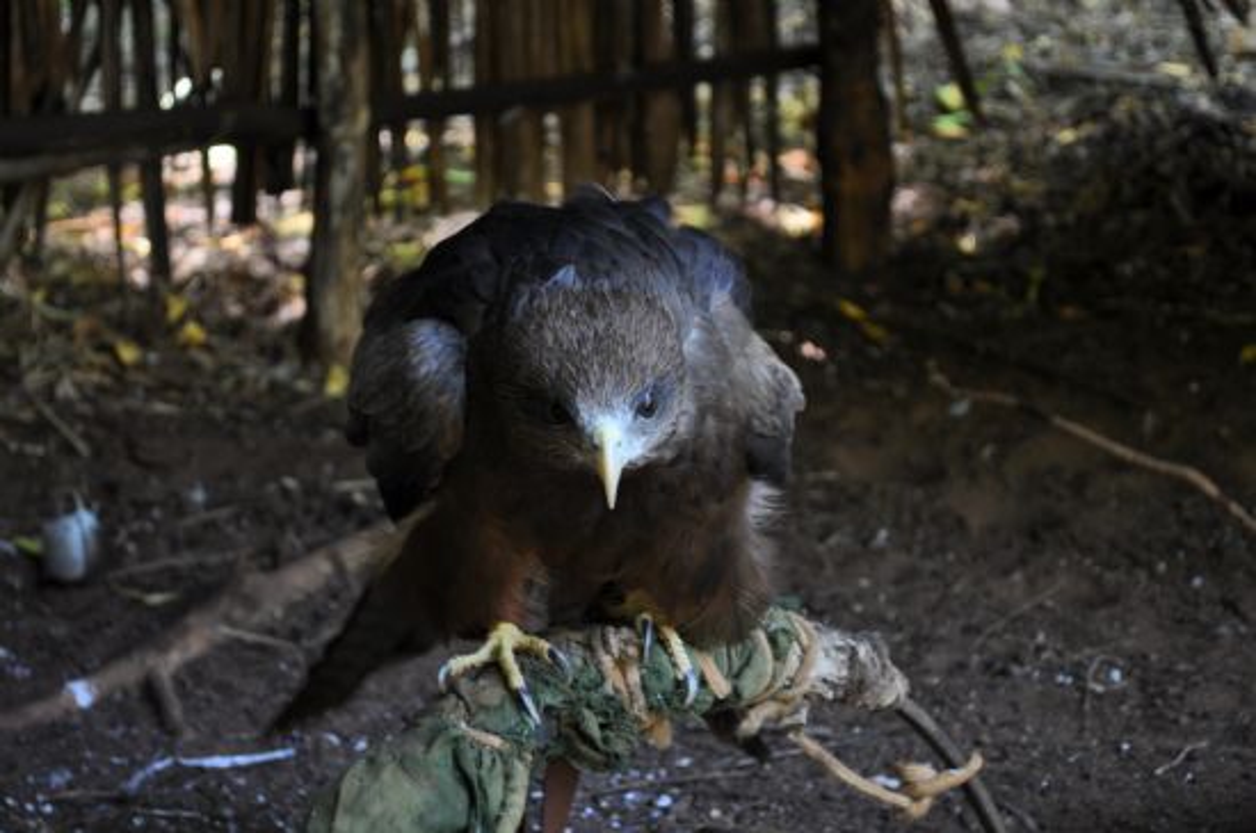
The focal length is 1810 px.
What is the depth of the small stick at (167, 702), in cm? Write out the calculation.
Edges: (159, 667), (174, 737)
Actual span ≈ 19.9 cm
Apparent span = √((174 - 159)² + (737 - 667)²) = 72 px
Depth = focal length × actual span / apparent span = 1810 × 19.9 / 72 = 500.3 cm
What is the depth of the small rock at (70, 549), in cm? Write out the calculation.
Edges: (76, 508), (76, 581)
Actual span ≈ 22.5 cm
Apparent span = 581 - 508 = 73 px
Depth = focal length × actual span / apparent span = 1810 × 22.5 / 73 = 557.9 cm
